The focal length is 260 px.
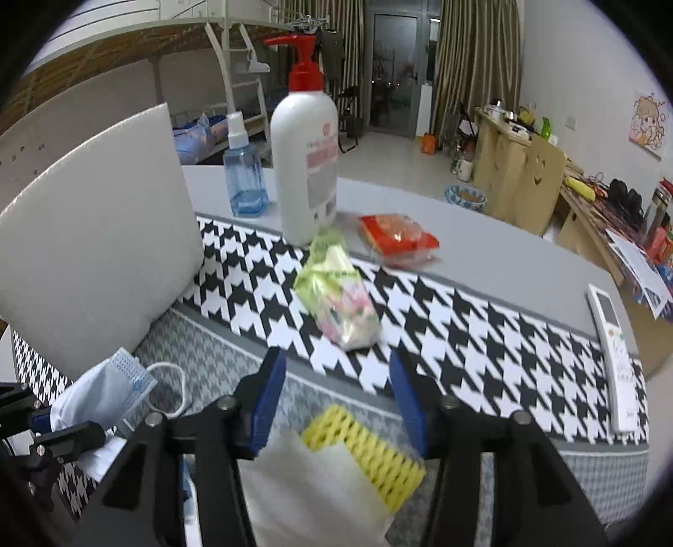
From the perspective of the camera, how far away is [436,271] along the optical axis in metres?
0.230

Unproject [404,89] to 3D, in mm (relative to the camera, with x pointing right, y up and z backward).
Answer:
(914, 2651, -2637)

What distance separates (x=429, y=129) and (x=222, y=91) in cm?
266.1

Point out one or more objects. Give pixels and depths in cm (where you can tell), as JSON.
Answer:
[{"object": "pump bottle", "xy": [305, 160], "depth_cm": 18.6}, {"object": "yellow foam net", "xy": [379, 455]}, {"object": "green snack pack", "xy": [337, 303], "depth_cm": 16.9}, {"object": "red pack", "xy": [396, 240], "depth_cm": 22.2}]

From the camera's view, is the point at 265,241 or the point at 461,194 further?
the point at 461,194

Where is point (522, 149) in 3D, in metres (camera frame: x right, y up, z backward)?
(1.060, 0.784, -1.029)

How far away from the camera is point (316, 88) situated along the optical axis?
15.7cm

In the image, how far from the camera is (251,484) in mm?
97

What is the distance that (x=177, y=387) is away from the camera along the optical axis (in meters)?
0.148

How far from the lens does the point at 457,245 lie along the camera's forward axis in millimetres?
256

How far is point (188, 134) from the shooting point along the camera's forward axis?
114.2cm

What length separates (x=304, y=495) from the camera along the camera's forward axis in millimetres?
94

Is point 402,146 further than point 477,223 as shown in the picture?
Yes

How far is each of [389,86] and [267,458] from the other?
12.752 feet

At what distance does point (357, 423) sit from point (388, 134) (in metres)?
3.885

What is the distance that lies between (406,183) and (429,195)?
0.244 m

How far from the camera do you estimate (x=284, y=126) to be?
0.165 m

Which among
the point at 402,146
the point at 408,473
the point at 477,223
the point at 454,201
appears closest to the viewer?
the point at 408,473
